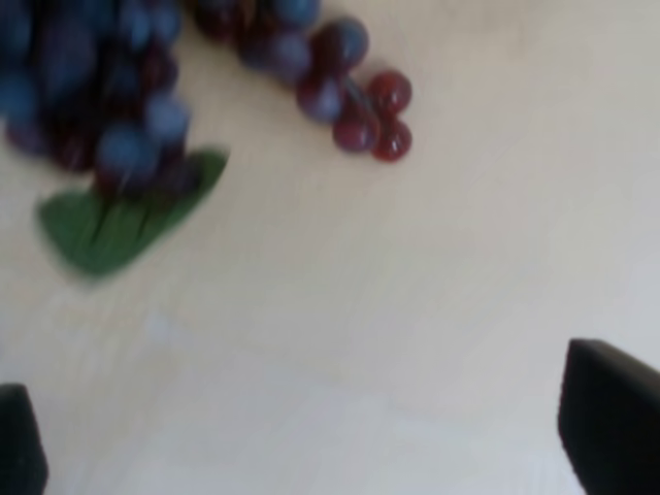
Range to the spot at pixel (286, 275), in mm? ~217 millimeters.
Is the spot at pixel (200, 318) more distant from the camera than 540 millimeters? No.
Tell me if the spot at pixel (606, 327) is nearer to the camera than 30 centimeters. Yes.
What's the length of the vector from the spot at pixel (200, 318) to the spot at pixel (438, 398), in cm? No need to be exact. ~9 centimeters.
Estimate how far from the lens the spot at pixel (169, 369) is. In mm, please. ~217 millimeters.
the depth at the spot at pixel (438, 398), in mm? ~235 millimeters.
